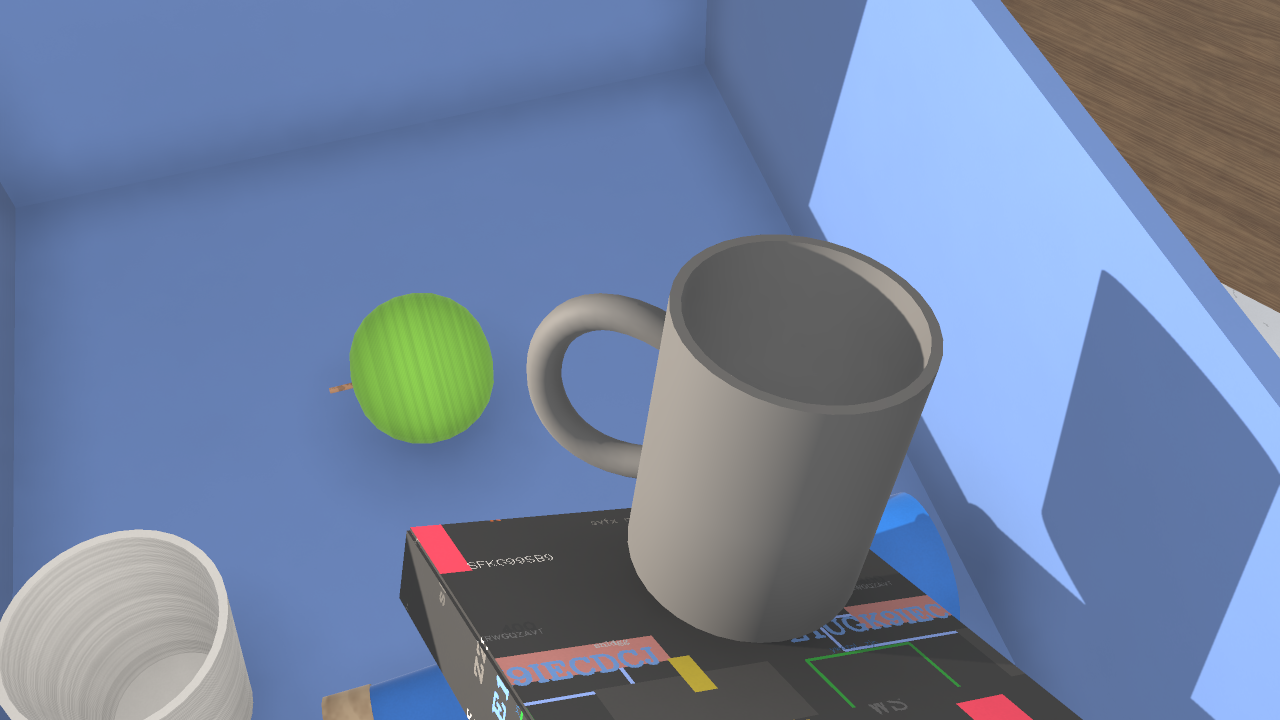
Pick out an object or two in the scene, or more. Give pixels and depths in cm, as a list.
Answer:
- mug (741, 458): 29.5 cm

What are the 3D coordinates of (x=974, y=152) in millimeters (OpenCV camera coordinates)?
(113, -70, 414)

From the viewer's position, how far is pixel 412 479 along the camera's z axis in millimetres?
540

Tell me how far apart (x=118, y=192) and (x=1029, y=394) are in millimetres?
481

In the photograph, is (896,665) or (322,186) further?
(322,186)

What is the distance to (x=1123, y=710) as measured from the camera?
408mm

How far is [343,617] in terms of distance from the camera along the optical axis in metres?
0.50

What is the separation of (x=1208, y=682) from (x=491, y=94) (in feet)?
1.55

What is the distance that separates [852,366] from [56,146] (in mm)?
464

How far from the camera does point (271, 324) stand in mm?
594

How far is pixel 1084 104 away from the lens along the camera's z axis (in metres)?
1.83

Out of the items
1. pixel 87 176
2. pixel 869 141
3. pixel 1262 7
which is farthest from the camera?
pixel 1262 7

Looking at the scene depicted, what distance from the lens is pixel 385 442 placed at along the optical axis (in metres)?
0.55

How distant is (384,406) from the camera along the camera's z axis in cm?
50.9

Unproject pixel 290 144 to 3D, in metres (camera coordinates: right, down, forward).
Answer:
(-0.190, -0.117, 0.664)

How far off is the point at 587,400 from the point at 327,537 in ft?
0.43

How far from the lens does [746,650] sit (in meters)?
0.34

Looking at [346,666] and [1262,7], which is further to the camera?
[1262,7]
